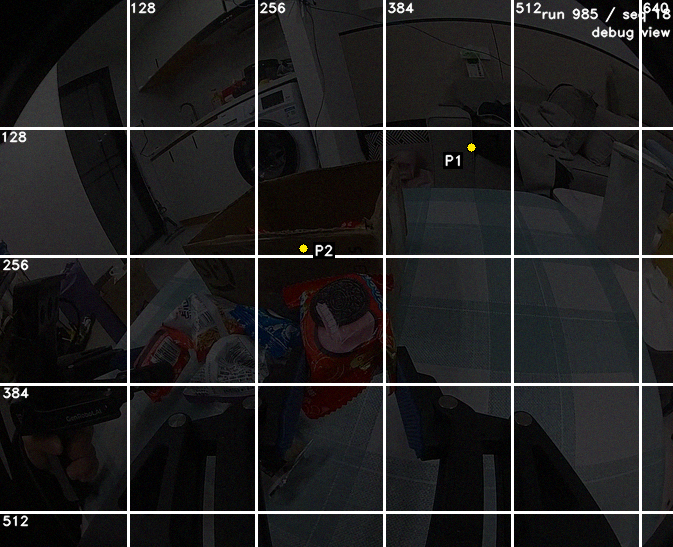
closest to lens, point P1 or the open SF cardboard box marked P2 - The open SF cardboard box marked P2.
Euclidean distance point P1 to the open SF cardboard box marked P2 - 1071 mm.
